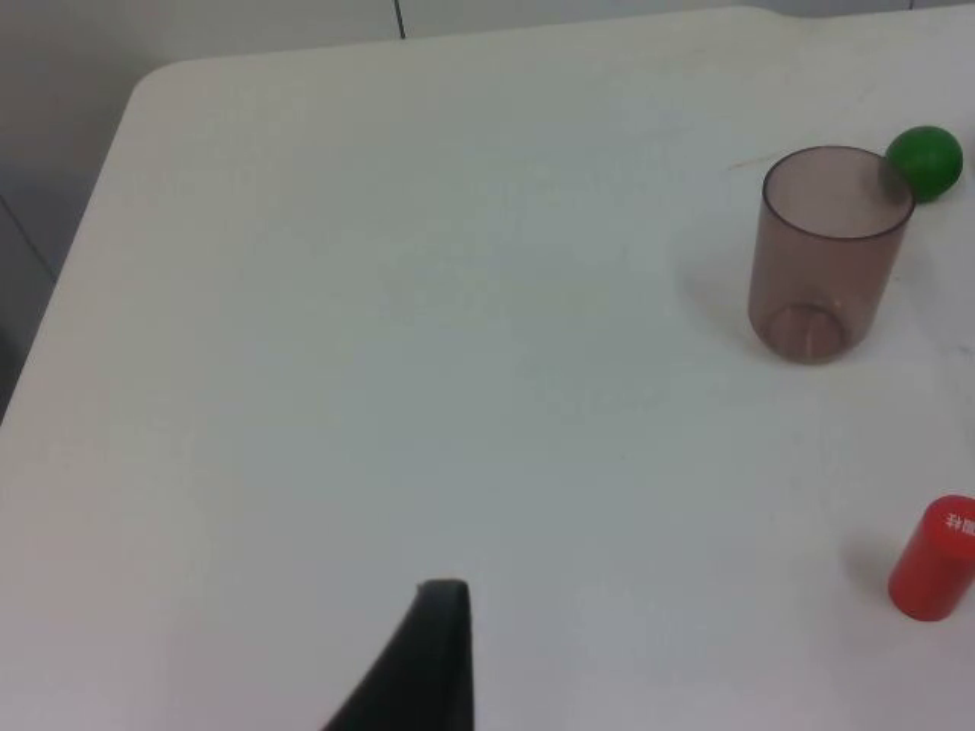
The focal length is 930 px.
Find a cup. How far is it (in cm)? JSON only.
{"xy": [826, 252], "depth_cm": 43.5}
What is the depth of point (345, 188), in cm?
64.6
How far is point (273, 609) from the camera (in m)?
0.44
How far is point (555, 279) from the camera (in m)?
0.57
